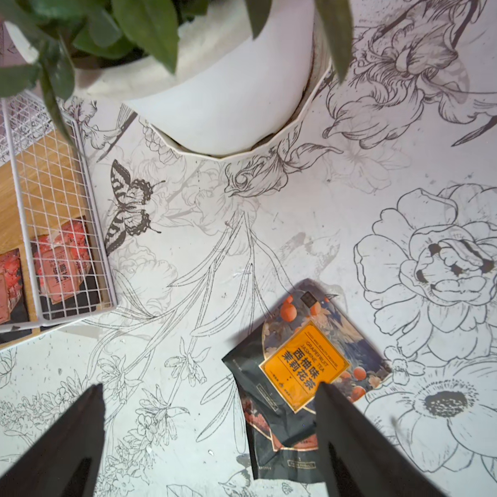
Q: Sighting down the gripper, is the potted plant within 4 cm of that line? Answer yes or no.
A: no
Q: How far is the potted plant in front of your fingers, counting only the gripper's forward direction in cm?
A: ~5.7 cm
